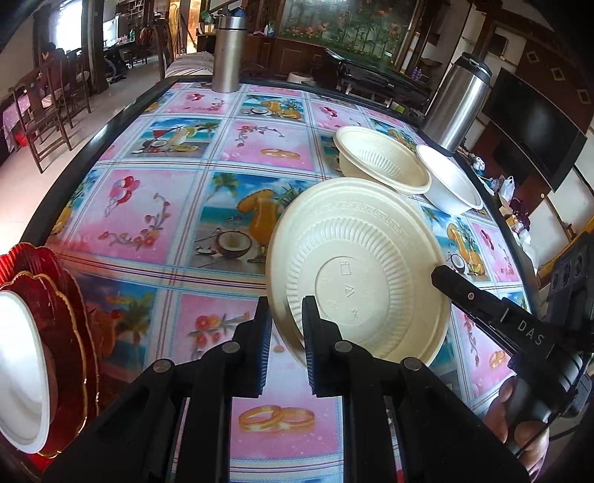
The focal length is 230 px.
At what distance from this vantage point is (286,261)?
12.7cm

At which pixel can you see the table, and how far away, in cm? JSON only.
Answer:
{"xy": [156, 208], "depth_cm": 20.6}

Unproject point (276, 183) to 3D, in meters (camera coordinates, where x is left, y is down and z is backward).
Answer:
(0.011, -0.068, -0.254)

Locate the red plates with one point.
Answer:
(63, 334)

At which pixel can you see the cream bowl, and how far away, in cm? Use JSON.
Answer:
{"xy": [356, 268], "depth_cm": 17.4}

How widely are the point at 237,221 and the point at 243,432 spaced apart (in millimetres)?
181

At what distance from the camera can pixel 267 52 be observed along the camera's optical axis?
6.855 ft

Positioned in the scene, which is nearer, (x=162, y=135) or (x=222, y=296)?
(x=222, y=296)

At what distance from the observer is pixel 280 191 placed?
248mm

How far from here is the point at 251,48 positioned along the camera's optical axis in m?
1.984

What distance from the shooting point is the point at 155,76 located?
2504 mm

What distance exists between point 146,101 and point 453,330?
0.640 meters

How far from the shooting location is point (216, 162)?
25.8 cm

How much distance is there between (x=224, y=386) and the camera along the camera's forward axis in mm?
59

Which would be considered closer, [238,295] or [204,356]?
[204,356]

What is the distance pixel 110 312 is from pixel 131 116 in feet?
1.214

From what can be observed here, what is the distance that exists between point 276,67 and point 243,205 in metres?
3.017

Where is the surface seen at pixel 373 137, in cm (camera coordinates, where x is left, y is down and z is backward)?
(-13.4, -16.1, -30.4)

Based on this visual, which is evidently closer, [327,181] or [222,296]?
[327,181]

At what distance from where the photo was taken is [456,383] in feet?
0.494
